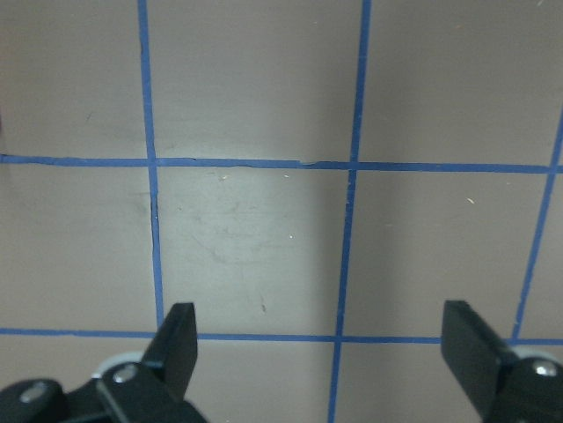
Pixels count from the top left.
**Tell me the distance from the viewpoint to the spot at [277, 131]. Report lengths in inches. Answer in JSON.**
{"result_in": 19}

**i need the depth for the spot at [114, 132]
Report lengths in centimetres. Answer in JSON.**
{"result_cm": 48}

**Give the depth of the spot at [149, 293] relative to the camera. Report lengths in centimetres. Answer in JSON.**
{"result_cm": 54}

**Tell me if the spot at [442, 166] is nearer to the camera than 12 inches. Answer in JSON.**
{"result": false}

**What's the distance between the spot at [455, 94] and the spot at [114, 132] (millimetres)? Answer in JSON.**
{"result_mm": 395}

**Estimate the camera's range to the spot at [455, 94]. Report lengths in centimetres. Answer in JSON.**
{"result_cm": 47}

